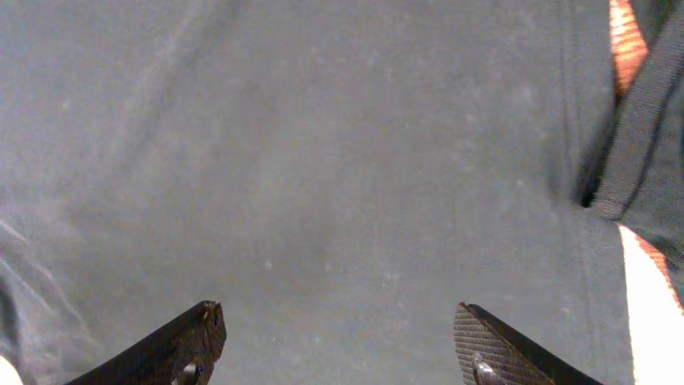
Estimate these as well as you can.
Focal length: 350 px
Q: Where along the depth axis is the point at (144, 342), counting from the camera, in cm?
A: about 6.7 cm
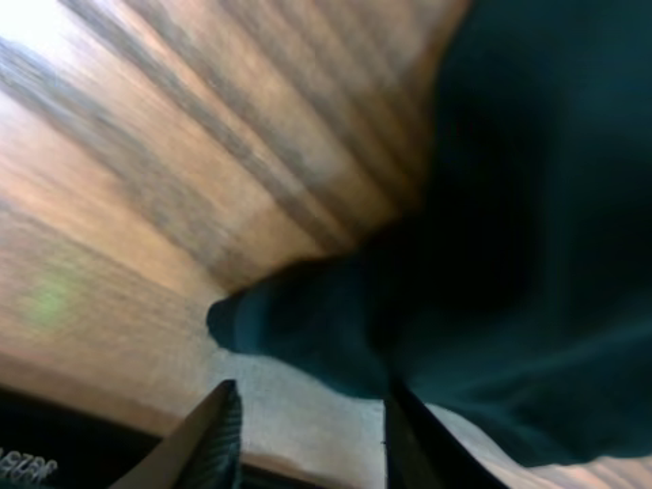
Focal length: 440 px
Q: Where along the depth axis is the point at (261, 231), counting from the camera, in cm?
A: about 10.6 cm
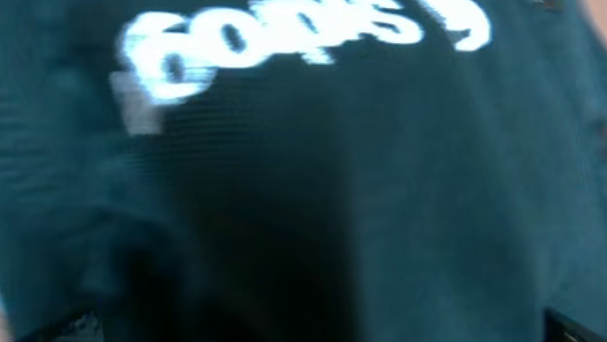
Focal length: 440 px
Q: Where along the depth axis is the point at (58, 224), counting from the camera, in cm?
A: about 9.0 cm
